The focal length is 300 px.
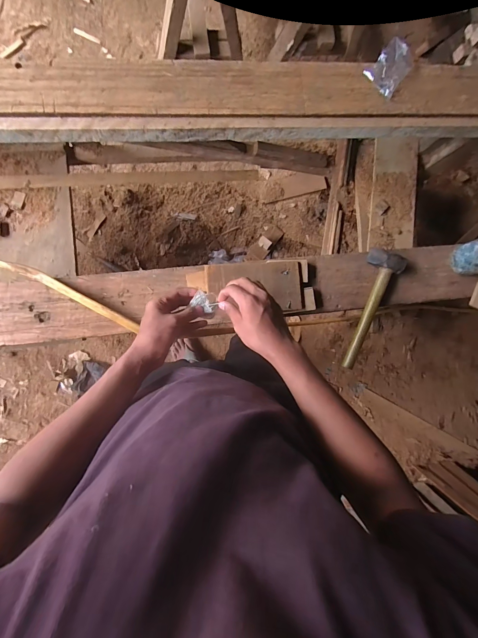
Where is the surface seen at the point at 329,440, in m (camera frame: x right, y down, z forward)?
(0.122, 0.163, 0.403)

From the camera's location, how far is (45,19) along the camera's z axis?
1.242 m

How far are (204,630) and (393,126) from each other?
0.953 meters

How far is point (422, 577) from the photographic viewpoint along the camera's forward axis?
210 millimetres

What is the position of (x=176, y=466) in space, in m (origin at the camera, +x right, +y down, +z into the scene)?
(-0.055, 0.130, 0.265)

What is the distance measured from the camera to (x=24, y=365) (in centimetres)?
130.6

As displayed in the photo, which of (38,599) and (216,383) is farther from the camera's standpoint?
(216,383)

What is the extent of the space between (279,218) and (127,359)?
1137 mm

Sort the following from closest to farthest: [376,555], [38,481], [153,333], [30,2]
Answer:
[376,555], [38,481], [153,333], [30,2]

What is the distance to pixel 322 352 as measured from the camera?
4.729ft

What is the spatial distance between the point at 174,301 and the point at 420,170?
3.343ft

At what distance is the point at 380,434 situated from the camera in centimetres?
148.8

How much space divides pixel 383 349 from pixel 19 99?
1.544 m

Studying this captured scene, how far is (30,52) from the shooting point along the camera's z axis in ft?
4.161

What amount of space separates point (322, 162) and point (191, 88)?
450mm

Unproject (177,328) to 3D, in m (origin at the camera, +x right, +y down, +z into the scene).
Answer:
(-0.099, 0.016, 0.489)

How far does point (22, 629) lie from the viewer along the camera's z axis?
0.150m

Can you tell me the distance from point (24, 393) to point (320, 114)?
150.5cm

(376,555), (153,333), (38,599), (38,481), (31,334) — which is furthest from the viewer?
(31,334)

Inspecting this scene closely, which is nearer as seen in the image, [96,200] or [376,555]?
[376,555]

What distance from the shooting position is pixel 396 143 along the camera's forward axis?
983mm

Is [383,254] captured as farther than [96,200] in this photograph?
No

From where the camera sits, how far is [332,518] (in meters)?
0.232
